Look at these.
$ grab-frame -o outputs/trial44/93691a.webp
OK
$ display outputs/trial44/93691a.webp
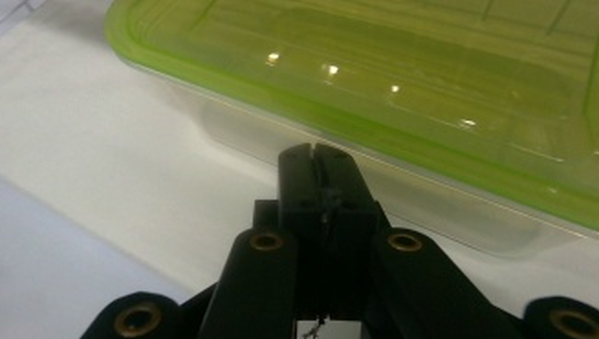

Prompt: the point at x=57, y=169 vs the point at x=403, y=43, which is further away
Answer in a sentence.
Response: Looking at the point at x=57, y=169 and the point at x=403, y=43, the one further back is the point at x=403, y=43.

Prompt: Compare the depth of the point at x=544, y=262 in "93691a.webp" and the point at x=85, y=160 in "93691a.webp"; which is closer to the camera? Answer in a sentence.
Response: For the point at x=544, y=262 in "93691a.webp" versus the point at x=85, y=160 in "93691a.webp", closer to the camera is the point at x=544, y=262 in "93691a.webp".

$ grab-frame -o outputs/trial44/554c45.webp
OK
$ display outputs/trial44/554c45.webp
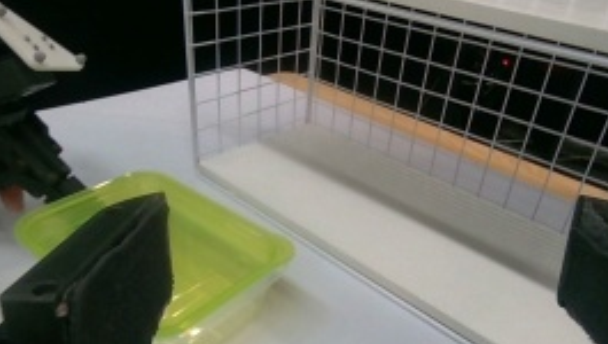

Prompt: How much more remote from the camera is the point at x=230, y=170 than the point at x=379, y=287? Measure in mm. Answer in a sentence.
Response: The front-to-back separation from the point at x=379, y=287 back to the point at x=230, y=170 is 115mm.

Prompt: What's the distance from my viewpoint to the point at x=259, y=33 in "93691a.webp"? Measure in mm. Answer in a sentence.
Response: The point at x=259, y=33 in "93691a.webp" has a depth from the camera of 178mm.

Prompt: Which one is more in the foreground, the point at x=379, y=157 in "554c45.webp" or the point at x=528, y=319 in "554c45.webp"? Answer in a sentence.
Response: Looking at the point at x=379, y=157 in "554c45.webp" and the point at x=528, y=319 in "554c45.webp", the camera sits closer to the point at x=528, y=319 in "554c45.webp".

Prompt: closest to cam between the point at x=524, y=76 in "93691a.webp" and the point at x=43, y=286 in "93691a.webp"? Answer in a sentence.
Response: Of the point at x=524, y=76 in "93691a.webp" and the point at x=43, y=286 in "93691a.webp", the lower depth value goes to the point at x=43, y=286 in "93691a.webp".

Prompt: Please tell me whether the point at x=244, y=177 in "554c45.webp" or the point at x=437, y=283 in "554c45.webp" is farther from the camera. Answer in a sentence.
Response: Of the point at x=244, y=177 in "554c45.webp" and the point at x=437, y=283 in "554c45.webp", the one with the larger depth is the point at x=244, y=177 in "554c45.webp".

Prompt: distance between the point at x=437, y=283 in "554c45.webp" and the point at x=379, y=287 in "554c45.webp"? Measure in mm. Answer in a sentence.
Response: The point at x=379, y=287 in "554c45.webp" lies at a distance from the point at x=437, y=283 in "554c45.webp" of about 40mm.

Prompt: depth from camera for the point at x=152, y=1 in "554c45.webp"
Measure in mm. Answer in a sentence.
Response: The scene depth at the point at x=152, y=1 in "554c45.webp" is 898mm.

